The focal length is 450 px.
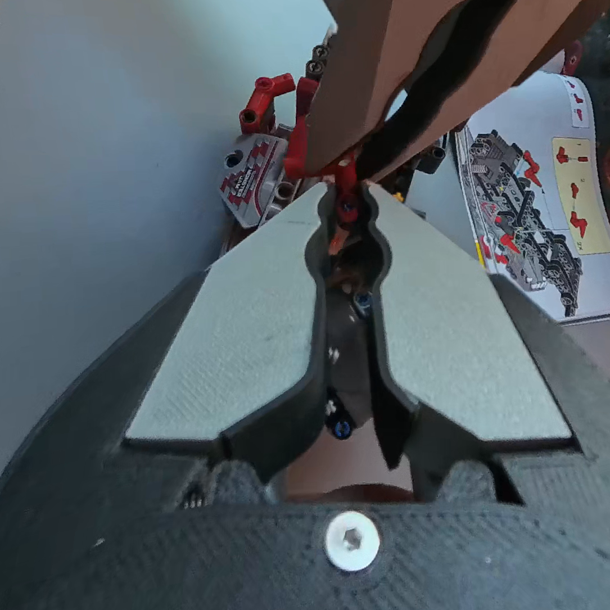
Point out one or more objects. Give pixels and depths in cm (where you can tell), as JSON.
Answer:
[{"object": "open instruction booklet", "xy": [540, 204], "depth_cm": 28.3}, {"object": "red connector", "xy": [344, 178]}]

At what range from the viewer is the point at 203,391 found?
0.249 ft

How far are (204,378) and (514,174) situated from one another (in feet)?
0.890

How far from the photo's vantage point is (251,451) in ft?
0.234

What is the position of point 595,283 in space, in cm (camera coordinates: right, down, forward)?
(19.4, -1.4, 28.5)

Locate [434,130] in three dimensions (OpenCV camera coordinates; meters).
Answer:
(0.042, -0.056, 0.136)

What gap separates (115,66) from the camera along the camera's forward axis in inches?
8.23

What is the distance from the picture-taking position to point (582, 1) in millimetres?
121

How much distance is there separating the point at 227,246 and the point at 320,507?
0.531ft

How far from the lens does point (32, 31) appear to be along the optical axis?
0.199 meters

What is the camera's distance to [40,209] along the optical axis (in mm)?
188

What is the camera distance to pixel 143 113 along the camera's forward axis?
0.209 metres

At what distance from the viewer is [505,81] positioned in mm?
132
